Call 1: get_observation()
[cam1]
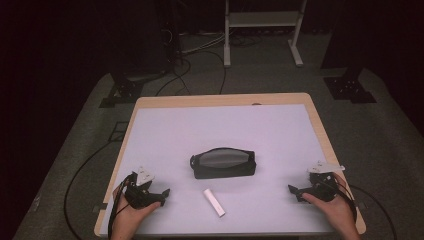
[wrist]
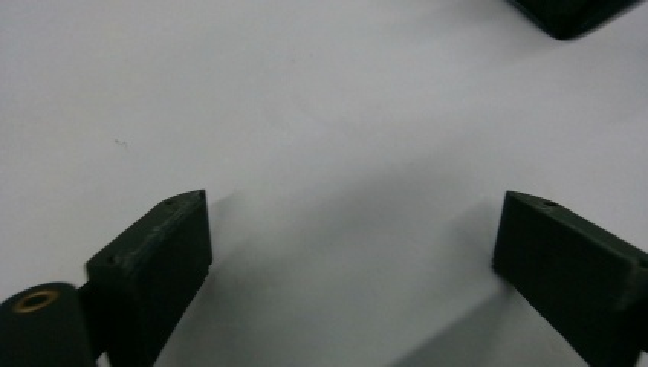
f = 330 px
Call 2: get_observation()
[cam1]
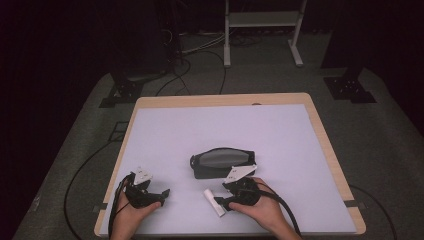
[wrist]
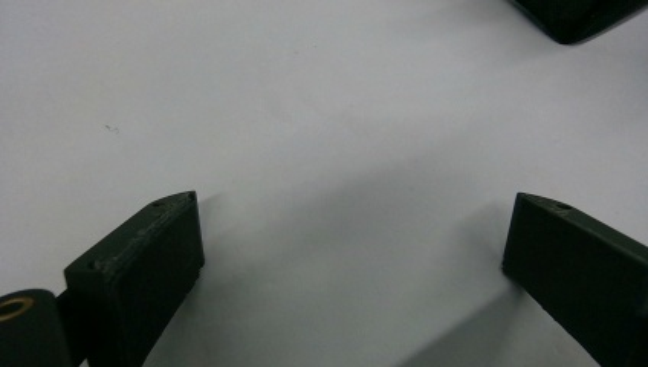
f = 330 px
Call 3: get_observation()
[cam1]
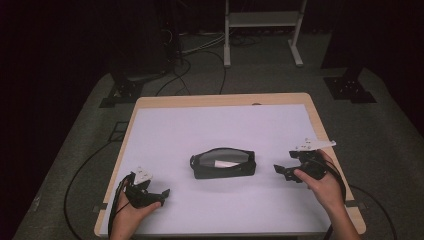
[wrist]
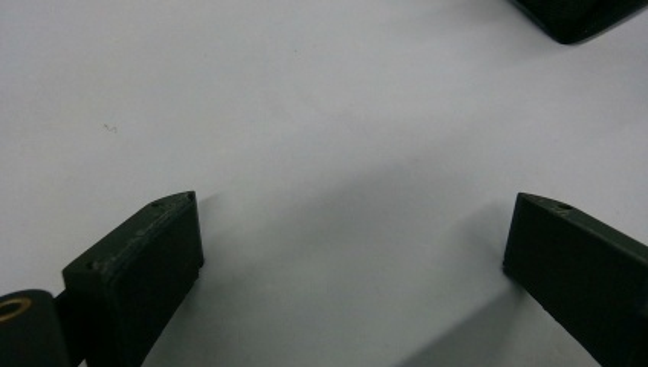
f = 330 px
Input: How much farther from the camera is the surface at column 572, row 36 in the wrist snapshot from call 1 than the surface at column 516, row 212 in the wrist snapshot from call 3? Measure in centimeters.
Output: 5.5 cm
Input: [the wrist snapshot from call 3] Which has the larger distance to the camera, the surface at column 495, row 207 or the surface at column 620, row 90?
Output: the surface at column 620, row 90
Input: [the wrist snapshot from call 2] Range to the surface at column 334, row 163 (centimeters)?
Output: 12.0 cm
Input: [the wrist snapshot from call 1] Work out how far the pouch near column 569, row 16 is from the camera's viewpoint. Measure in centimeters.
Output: 13.5 cm
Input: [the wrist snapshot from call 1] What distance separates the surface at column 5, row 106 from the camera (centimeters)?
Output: 15.1 cm
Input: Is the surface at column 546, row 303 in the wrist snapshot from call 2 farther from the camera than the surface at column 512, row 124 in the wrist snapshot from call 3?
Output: nope
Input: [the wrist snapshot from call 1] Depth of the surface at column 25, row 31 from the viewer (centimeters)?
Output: 17.3 cm
